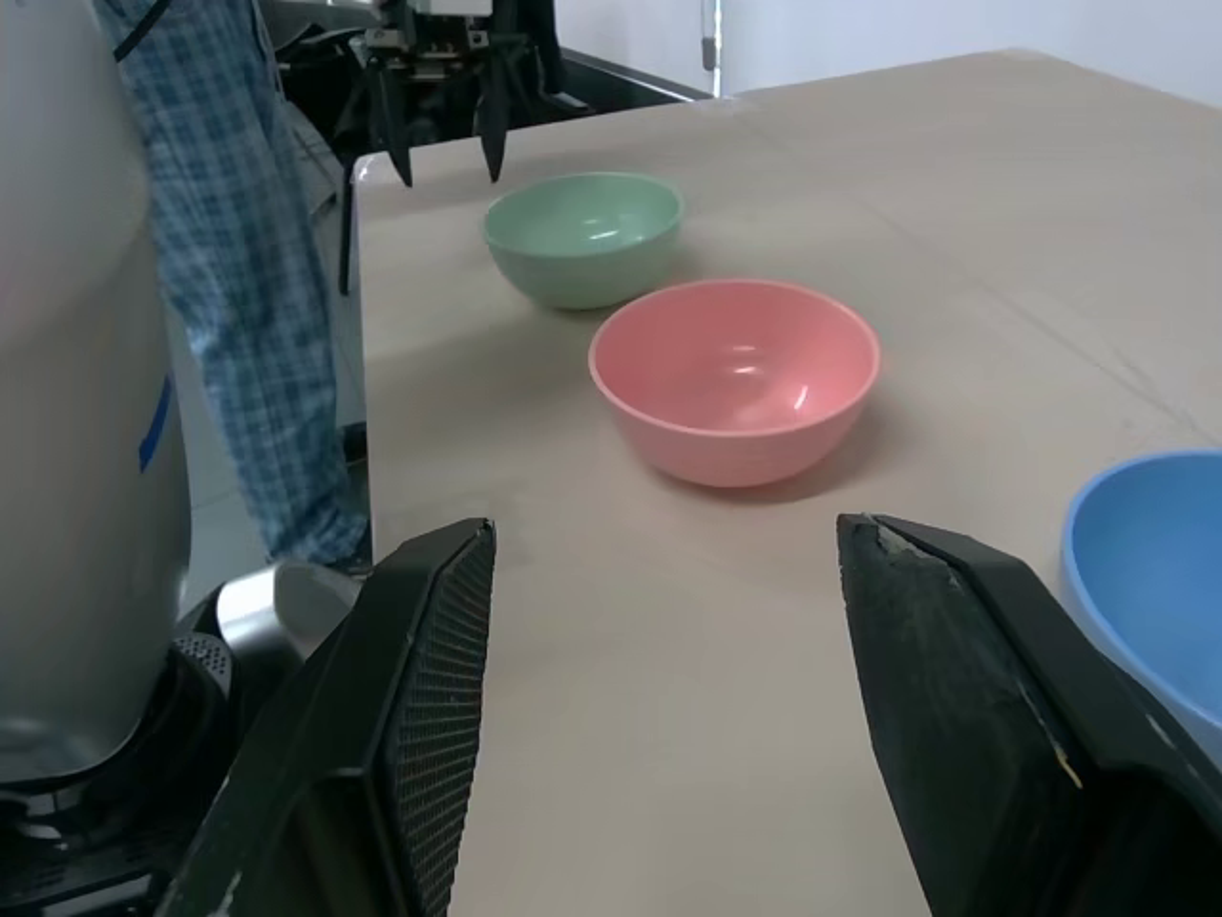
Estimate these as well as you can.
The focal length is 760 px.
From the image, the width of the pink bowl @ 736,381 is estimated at 12.0 centimetres.
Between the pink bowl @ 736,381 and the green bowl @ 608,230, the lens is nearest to the pink bowl.
